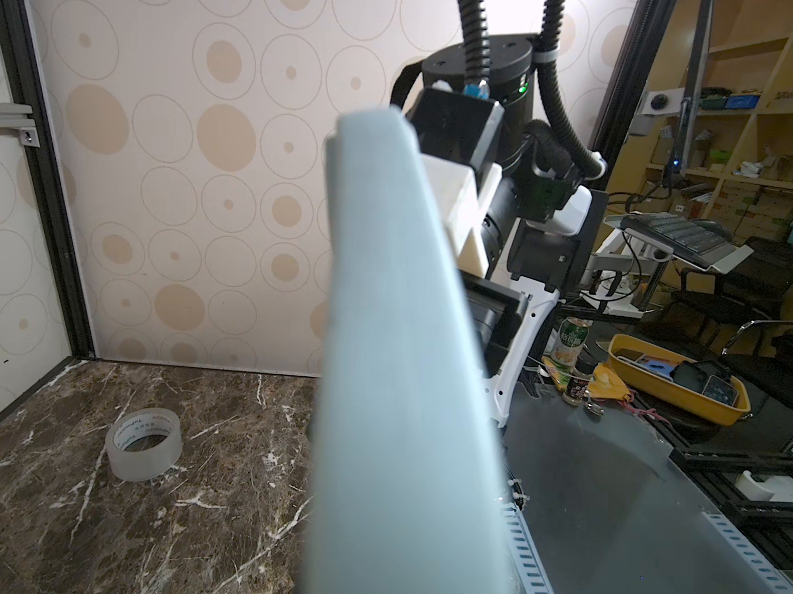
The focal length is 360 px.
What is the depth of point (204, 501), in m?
0.501
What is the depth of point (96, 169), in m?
0.657
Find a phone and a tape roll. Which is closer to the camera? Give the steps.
Phone: at (717, 390), depth ~ 104.3 cm
Tape roll: at (134, 465), depth ~ 50.5 cm
Compare the depths: 50.5 < 104.3
Closer to the camera: tape roll
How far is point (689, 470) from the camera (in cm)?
67.2
